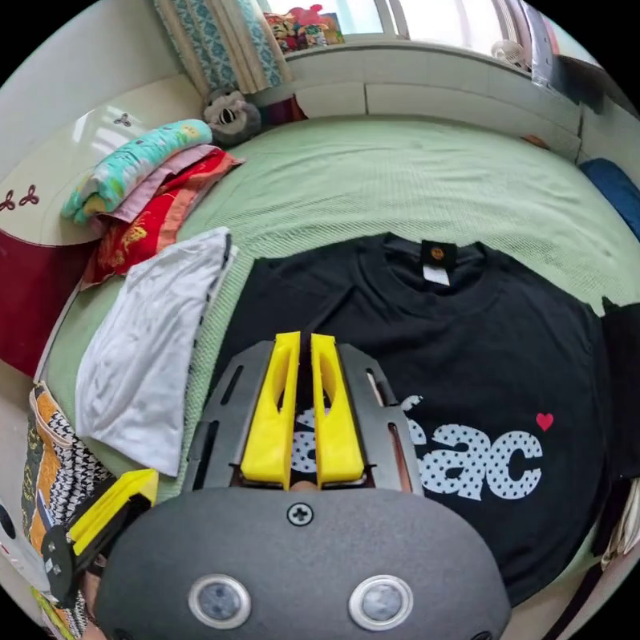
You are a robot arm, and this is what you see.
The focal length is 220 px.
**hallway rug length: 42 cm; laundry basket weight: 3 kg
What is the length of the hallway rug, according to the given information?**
The hallway rug is 42 cm long.

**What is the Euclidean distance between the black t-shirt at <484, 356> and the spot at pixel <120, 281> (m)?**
0.749 metres

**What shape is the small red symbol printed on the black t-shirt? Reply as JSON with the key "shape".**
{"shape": "heart"}

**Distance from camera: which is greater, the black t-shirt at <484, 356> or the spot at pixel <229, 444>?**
the black t-shirt at <484, 356>

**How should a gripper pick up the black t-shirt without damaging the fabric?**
Pinch gently and lift slowly

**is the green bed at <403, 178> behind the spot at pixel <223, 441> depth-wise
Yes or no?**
yes

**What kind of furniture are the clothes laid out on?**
The clothes are laid out on a bed with a light green cover.

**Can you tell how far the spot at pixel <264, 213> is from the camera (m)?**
0.417 metres

